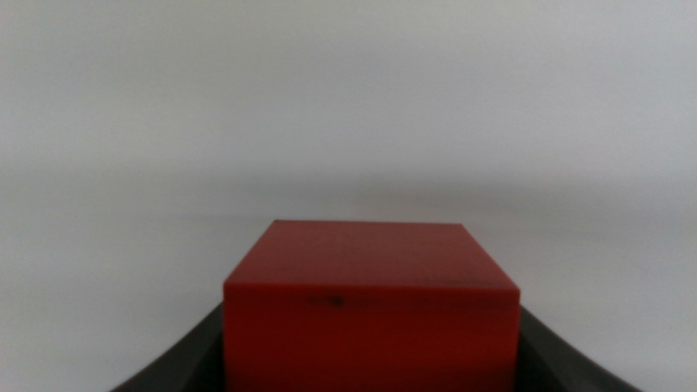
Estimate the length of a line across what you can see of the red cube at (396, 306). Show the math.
Physical size ≈ 5.4 cm
Endpoints: (223, 306), (518, 306)
Apparent size = 518 - 223 = 295 px
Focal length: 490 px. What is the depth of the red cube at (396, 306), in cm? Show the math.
Depth = focal length * physical size / apparent size = 490 * 5.4 / 295 = 9.0 cm
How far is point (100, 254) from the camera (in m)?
0.182
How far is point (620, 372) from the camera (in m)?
0.170
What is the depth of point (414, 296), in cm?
8.8
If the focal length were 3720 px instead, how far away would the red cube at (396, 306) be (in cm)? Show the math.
Depth = focal length * physical size / apparent size = 3720 * 5.4 / 295 = 68.1 cm
